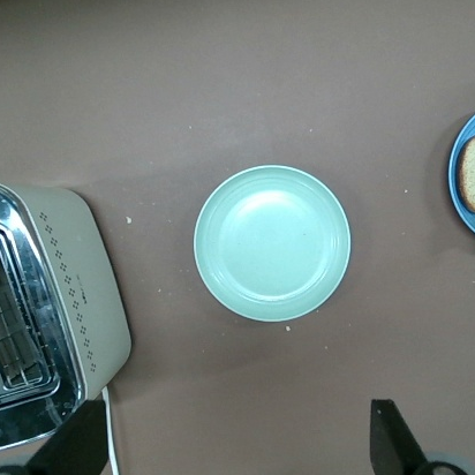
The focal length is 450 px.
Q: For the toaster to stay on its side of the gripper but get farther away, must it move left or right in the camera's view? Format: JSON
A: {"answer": "left"}
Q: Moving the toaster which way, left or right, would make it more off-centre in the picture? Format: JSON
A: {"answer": "left"}
